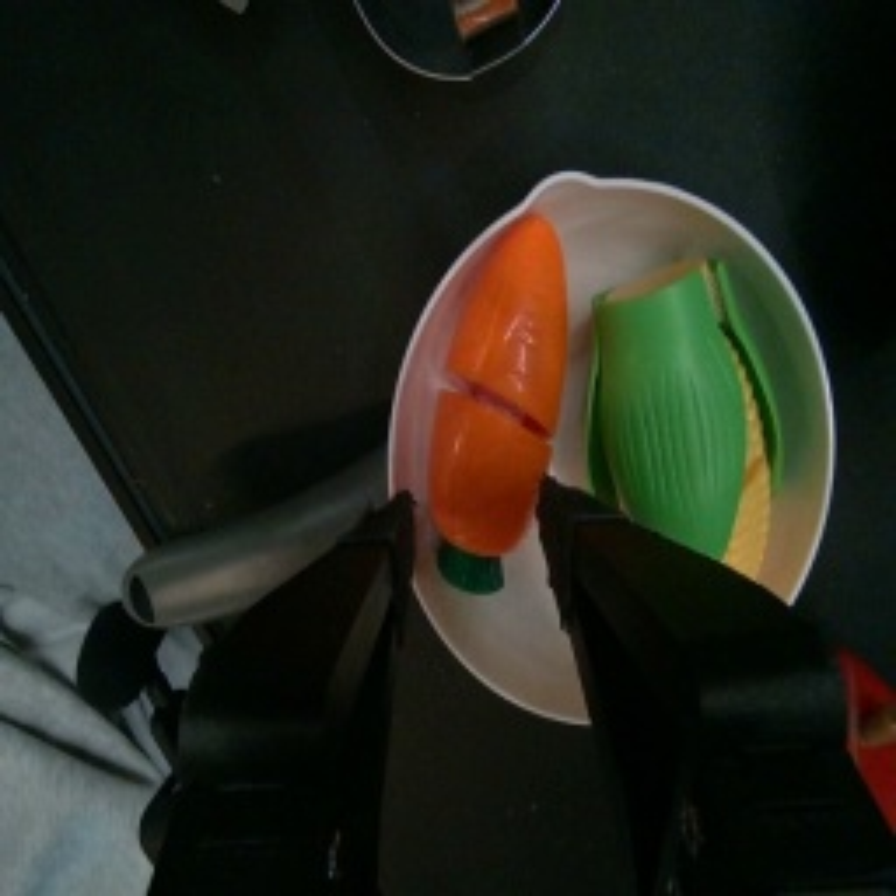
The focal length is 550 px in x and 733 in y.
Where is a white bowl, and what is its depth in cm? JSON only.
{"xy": [803, 369], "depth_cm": 13.6}
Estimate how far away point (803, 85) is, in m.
0.149
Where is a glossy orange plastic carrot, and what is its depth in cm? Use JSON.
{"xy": [498, 379], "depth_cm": 15.2}
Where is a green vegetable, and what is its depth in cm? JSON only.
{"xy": [673, 418], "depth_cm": 13.5}
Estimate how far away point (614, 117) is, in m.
0.157
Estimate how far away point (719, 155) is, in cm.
15.5
